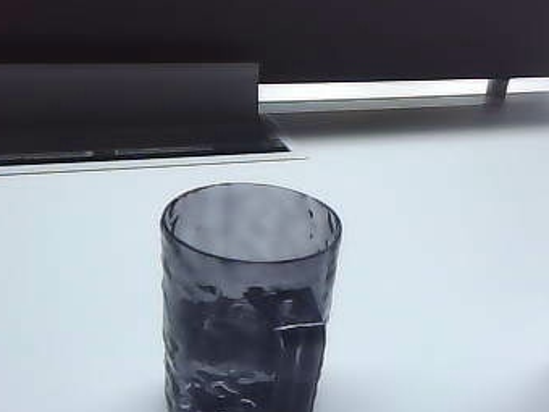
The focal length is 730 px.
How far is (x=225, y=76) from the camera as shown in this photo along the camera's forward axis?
0.692m

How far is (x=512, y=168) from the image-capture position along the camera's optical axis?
661 mm

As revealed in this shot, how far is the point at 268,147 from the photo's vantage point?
0.659 m

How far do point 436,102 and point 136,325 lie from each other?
0.533 m

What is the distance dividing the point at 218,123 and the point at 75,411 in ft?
1.330

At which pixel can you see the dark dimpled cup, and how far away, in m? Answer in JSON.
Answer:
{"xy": [243, 307], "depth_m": 0.286}

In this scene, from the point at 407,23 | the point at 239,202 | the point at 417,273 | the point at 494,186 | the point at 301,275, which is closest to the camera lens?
the point at 301,275

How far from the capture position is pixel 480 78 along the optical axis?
816 millimetres

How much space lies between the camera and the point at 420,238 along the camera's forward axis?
523 mm

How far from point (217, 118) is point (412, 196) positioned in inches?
8.43

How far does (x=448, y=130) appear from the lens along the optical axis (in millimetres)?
748

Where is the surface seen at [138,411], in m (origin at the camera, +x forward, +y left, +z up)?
(0.336, 0.064, -0.096)

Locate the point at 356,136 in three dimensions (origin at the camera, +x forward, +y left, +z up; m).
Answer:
(0.711, -0.078, 0.066)

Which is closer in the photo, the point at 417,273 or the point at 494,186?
the point at 417,273

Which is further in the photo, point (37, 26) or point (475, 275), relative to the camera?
point (37, 26)

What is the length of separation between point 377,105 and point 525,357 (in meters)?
0.451

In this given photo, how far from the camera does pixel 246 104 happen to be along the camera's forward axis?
0.709m

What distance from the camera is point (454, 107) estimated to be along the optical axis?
0.823m
